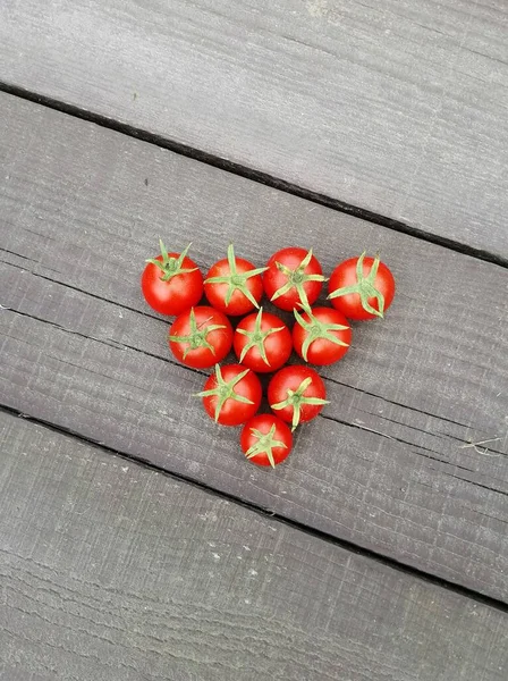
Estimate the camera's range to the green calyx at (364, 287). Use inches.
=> 17.7in
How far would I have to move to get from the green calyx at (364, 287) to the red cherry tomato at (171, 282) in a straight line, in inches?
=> 3.5in
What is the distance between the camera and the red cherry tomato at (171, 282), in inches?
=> 18.0in
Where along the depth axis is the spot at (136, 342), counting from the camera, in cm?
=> 49.0cm
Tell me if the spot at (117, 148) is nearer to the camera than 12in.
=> no
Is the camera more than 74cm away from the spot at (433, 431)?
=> no
